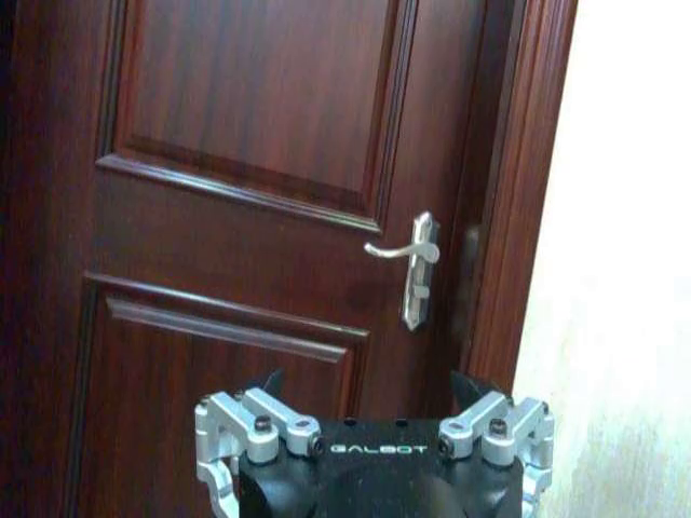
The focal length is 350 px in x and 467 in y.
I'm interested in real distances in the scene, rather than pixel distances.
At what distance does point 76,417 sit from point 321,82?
0.543 metres

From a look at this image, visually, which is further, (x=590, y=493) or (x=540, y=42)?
(x=590, y=493)

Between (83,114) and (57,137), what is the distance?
1.73 inches

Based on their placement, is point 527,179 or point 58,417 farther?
point 58,417

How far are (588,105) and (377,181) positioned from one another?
311 mm

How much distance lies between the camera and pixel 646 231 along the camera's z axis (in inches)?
20.22

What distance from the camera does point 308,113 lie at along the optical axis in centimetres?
54.4

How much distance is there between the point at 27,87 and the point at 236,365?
420 millimetres

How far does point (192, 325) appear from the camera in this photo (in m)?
0.541

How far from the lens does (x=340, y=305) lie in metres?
0.565

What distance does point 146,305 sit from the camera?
532 millimetres

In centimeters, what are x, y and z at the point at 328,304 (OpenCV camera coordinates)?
(-3.7, 5.0, 56.3)

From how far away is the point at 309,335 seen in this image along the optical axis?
0.563 m

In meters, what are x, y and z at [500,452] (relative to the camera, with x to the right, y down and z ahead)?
(0.052, 0.050, 0.121)

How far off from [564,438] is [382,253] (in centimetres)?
34.3

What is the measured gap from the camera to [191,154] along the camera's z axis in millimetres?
527

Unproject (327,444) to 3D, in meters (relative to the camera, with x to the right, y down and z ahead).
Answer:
(-0.009, 0.050, 0.128)

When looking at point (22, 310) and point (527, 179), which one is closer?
point (527, 179)

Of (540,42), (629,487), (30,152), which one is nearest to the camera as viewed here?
(540,42)

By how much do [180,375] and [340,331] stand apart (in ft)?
0.838

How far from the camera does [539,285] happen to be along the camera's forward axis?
500 millimetres

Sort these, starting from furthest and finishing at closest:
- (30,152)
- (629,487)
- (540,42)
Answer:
(629,487), (30,152), (540,42)

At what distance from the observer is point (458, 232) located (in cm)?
55.6
